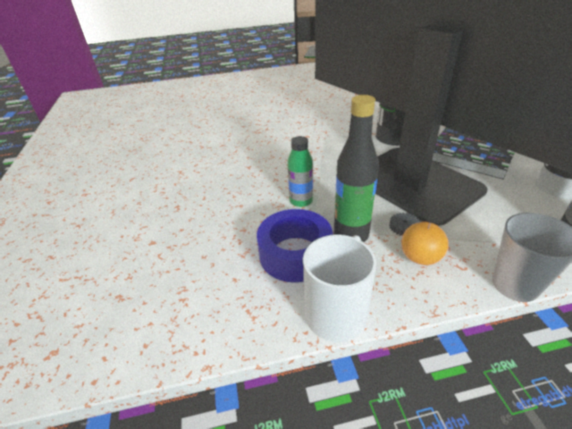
(1) Depth check: which is nearer the camera, the monitor at (454, 85) or the cup at (525, 265)?
(a) the monitor (b) the cup
Solution: b
(2) What's the camera depth reading for the bottle at (300, 172)?
(a) 1366 mm (b) 6470 mm (c) 628 mm (d) 2973 mm
Solution: c
(3) Estimate, in the real 3D scene, the distance from the cup at (525, 265) to the bottle at (300, 172).
(a) 682 mm (b) 2565 mm (c) 352 mm (d) 1323 mm
Solution: c
(4) The point at (567, 210) vs the mug at (337, 303): is the first one farther from the camera?
(a) No (b) Yes
Solution: b
(5) I want to know how far the point at (364, 226) is from the camera.
(a) 177 mm (b) 569 mm (c) 317 mm (d) 99 mm
Solution: b
(6) Is the point at (258, 190) nearer to the camera than the point at (410, 243), or the other way round?
(a) the point at (258, 190) (b) the point at (410, 243)
Solution: b
(7) how about the point at (421, 209), is it farther than 300 mm from the camera
(a) No (b) Yes
Solution: b
